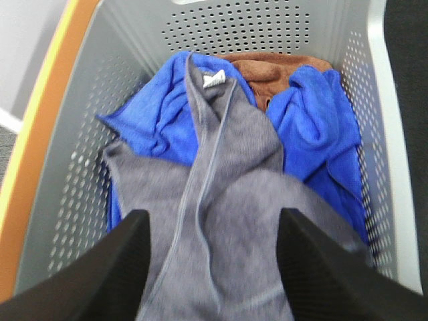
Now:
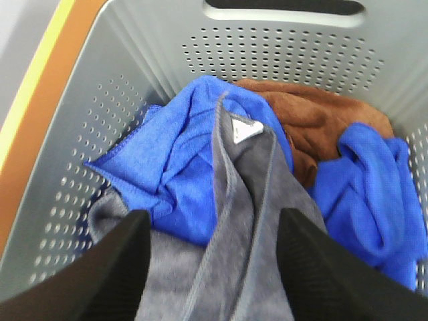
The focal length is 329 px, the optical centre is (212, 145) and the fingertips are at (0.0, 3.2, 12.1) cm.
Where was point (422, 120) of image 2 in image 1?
[344, 50]
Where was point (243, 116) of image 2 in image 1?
[212, 73]
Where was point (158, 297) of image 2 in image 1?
[160, 205]
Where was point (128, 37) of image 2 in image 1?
[120, 26]
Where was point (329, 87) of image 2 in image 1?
[281, 49]
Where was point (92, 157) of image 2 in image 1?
[102, 114]
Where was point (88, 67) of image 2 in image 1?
[92, 45]
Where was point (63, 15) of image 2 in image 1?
[70, 11]
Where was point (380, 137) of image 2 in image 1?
[317, 70]
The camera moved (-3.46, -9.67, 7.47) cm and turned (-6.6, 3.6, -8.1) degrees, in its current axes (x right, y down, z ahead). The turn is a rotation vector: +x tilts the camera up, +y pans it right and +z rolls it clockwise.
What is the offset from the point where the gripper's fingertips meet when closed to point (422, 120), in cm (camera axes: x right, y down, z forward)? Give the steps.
In image 1: (344, 50)
Lens distortion: small
With the camera's turn undone = (344, 50) rotated by (6.6, -3.6, 8.1) degrees = (340, 29)
Shift in y = 29 - 120 = -91 px
Pixels from centre = 29 - 145 = -116 px
Depth = (focal length × move down - pixels from centre × move ahead) / shift = (329 × (-9.67) - (-116) × 7.47) / (-91) = (-3181.43 - (-866.52)) / (-91) = -2314.91 / (-91) = 25.4 cm
Right of the camera ≈ 16.0 cm
Down from the camera ≈ -1.9 cm
Offset = (right, down, depth) - fingertips = (16.0, -1.9, 25.4) - (0.0, 3.2, 12.1) = (16.0, -5.1, 13.3) cm
Is that point where the fingertips would close? no
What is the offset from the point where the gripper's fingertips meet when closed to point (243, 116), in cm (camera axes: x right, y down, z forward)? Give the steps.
In image 1: (212, 73)
Lens distortion: small
With the camera's turn undone = (212, 73) rotated by (6.6, -3.6, 8.1) degrees = (204, 31)
Shift in y = 31 - 116 = -85 px
Pixels from centre = 31 - 145 = -114 px
Depth = (focal length × move down - pixels from centre × move ahead) / shift = (329 × (-9.67) - (-114) × 7.47) / (-85) = (-3181.43 - (-851.58)) / (-85) = -2329.85 / (-85) = 27.4 cm
Right of the camera = (x - centre x) × depth / focal length = (243 - 212) × 27.4 / 329 = 2.6 cm
Down from the camera = (y - centre y) × depth / focal length = (116 - 145) × 27.4 / 329 = -2.4 cm
Offset = (right, down, depth) - fingertips = (2.6, -2.4, 27.4) - (0.0, 3.2, 12.1) = (2.6, -5.6, 15.3) cm
Is that point where the fingertips would close? no
